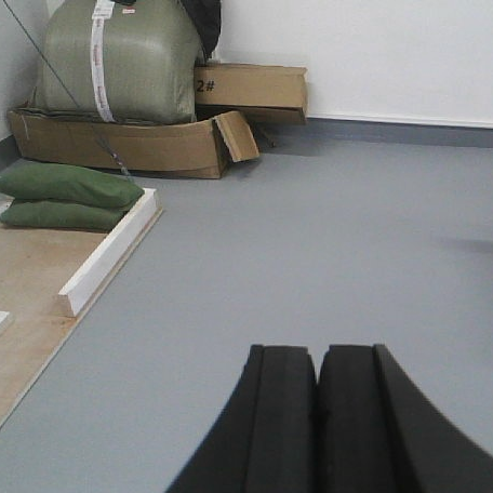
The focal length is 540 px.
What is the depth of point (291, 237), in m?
1.943
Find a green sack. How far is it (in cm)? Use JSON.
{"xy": [38, 181], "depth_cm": 186.4}
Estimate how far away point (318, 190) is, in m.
2.275
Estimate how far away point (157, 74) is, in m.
2.127
